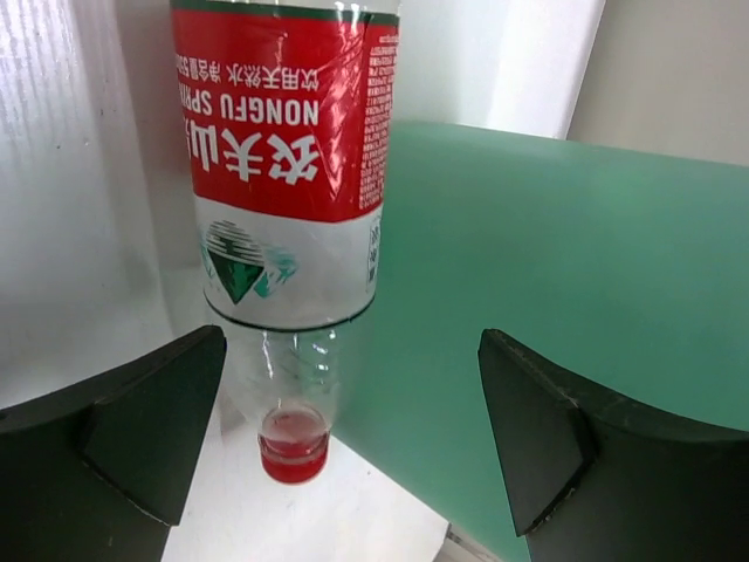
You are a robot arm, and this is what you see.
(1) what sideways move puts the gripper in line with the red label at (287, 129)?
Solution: Left: 1.4 cm
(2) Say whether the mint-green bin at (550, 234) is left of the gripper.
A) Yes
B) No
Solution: B
